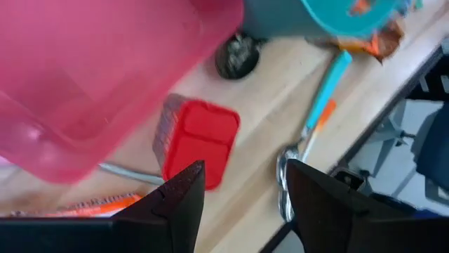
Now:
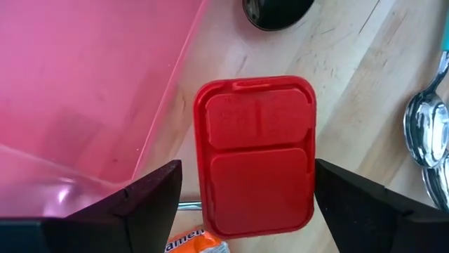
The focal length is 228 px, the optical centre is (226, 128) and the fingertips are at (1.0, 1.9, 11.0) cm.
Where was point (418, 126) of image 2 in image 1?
[284, 163]
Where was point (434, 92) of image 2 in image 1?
[296, 147]
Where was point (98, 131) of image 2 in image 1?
[79, 96]
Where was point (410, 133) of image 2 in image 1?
[279, 166]
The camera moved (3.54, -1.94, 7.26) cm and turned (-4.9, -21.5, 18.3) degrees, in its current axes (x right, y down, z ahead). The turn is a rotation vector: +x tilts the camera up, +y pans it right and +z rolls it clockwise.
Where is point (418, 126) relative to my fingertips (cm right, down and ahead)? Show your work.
In image 1: (284, 163)
Lens distortion: small, but there's too little parallax to triangulate reliably
Depth by eye ~ 16.4 cm
Right of the camera ~ 14.0 cm
Down from the camera ~ -0.2 cm
Offset = (right, down, depth) - fingertips = (14.0, -0.2, 16.4) - (1.0, 1.9, 11.0) = (13.0, -2.1, 5.4) cm
Between the fingers? no
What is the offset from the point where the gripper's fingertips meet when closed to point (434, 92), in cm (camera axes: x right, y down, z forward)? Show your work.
In image 1: (296, 147)
Lens distortion: small, but there's too little parallax to triangulate reliably
Depth by eye ~ 16.8 cm
Right of the camera ~ 15.6 cm
Down from the camera ~ -2.7 cm
Offset = (right, down, depth) - fingertips = (15.6, -2.7, 16.8) - (1.0, 1.9, 11.0) = (14.6, -4.6, 5.8) cm
Between the fingers? no
